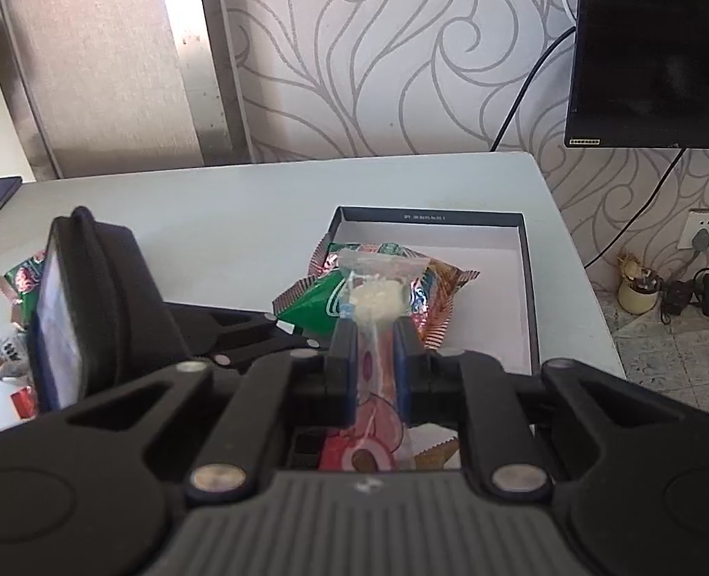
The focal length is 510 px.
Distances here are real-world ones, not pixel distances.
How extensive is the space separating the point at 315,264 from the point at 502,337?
0.523 ft

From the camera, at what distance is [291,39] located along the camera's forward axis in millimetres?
616

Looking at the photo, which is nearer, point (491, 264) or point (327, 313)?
point (327, 313)

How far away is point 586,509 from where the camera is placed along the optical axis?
0.171ft

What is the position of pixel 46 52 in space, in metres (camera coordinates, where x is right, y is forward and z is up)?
(-0.454, 0.587, 0.319)

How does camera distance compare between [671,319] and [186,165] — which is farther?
[671,319]

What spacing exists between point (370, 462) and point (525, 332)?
11.05 inches

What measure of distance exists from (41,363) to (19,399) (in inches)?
10.72

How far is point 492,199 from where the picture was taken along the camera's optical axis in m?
0.530

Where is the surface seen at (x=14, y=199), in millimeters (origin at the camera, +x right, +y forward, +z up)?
(-501, 627, 109)

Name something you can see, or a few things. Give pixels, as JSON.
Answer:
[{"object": "clear wrapper", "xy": [373, 295]}]

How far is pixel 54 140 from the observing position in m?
0.691

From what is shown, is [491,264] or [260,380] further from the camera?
[491,264]

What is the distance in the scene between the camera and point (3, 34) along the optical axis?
0.556m

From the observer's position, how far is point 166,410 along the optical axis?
2.98 inches

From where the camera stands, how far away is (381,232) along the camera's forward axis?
471mm

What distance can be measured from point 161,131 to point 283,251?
32.3cm

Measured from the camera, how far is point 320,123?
70.4 centimetres
